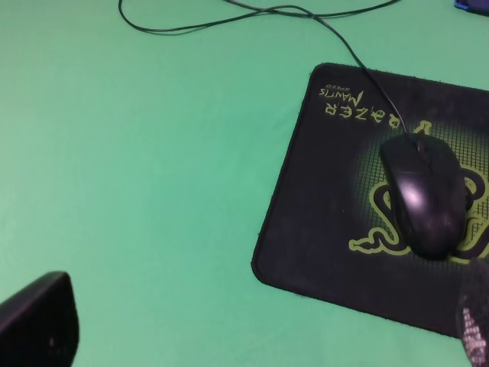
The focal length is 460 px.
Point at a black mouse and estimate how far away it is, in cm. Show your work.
Pixel: (422, 166)
Endpoints: (415, 134), (442, 258)
Size in the image = √((442 - 415)² + (258 - 134)²) = 127 px
True size ≈ 10.9 cm
Depth = focal length · true size / size in the image = 460 · 10.9 / 127 = 39.5 cm
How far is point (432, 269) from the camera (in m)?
0.362
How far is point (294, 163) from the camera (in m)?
0.420
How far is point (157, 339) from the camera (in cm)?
34.4
